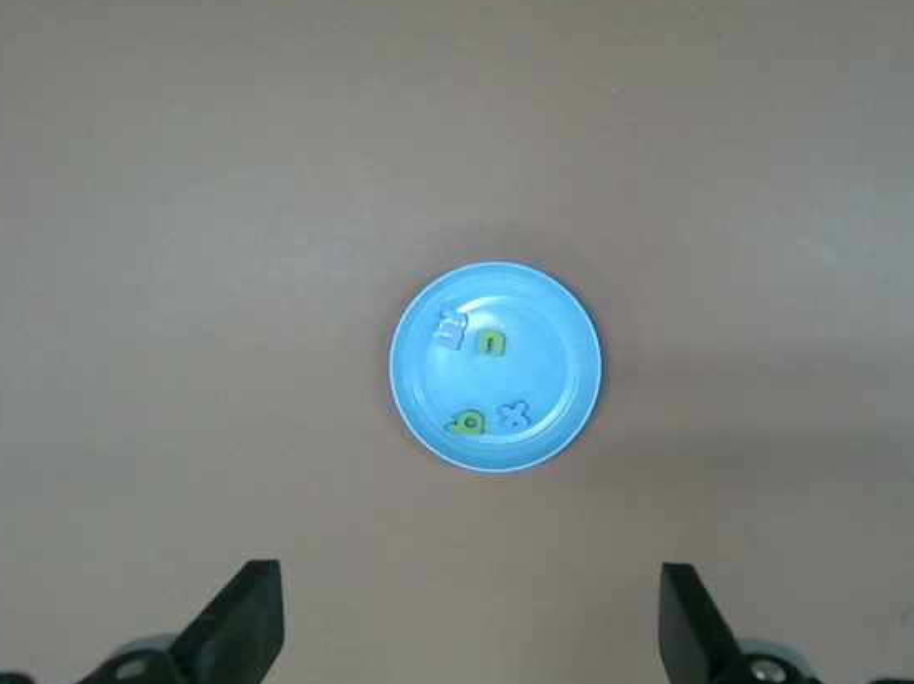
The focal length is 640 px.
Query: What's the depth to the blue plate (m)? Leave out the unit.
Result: 0.623
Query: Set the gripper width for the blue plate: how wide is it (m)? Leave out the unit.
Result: 0.199
